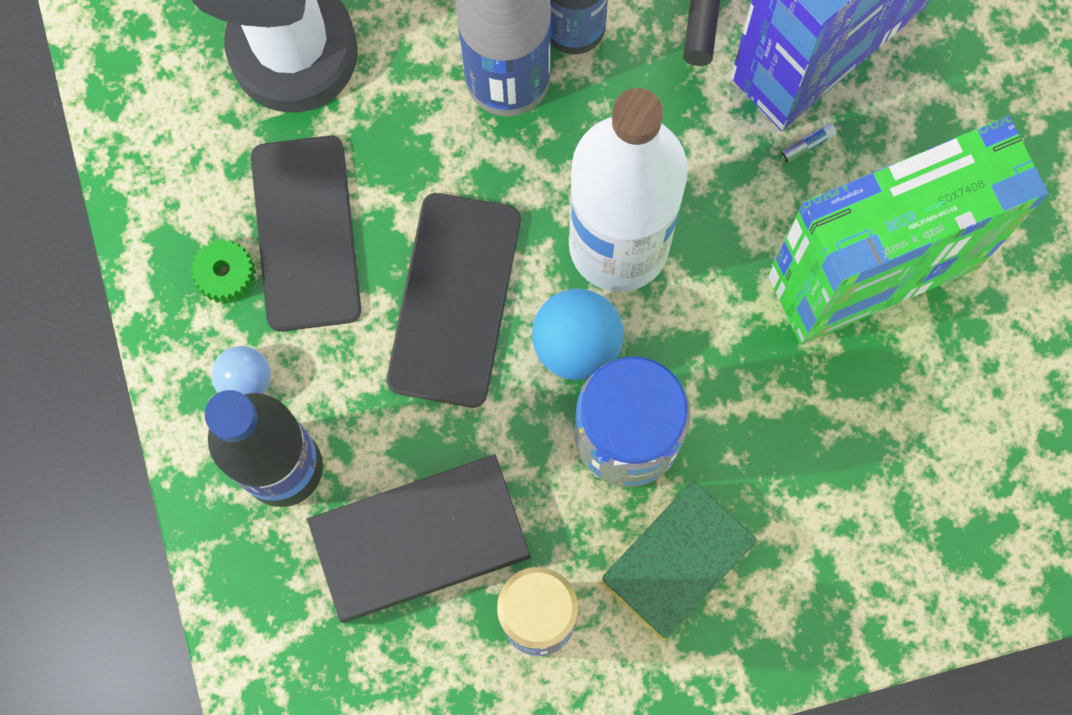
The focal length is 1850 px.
I want to know how far the can at (538, 610) is from the camera. [feet] Number only. Answer: 4
Estimate the camera's range to the ball at (577, 333). [feet] Number only. Answer: 4
distance the ball at (577, 333) and the gear at (219, 259)
[feet] Number only. Answer: 1
